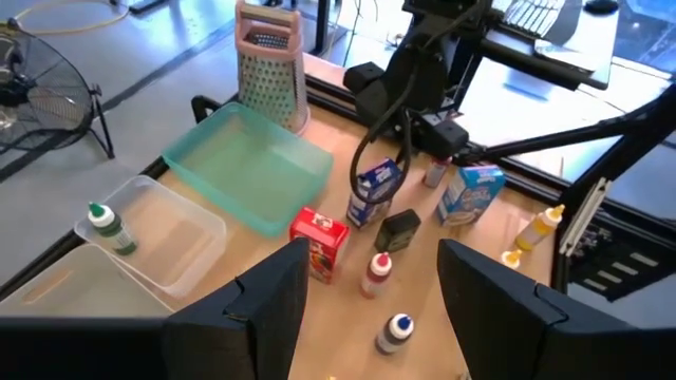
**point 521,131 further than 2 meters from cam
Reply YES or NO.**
NO.

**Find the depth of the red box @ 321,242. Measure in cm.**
45.6 centimeters from the camera.

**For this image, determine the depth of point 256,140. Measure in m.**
Its depth is about 0.704 meters.

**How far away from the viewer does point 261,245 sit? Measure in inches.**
22.6 inches from the camera.

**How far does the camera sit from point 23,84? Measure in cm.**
Its depth is about 142.2 centimeters.

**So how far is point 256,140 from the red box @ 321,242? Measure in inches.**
About 13.3 inches.

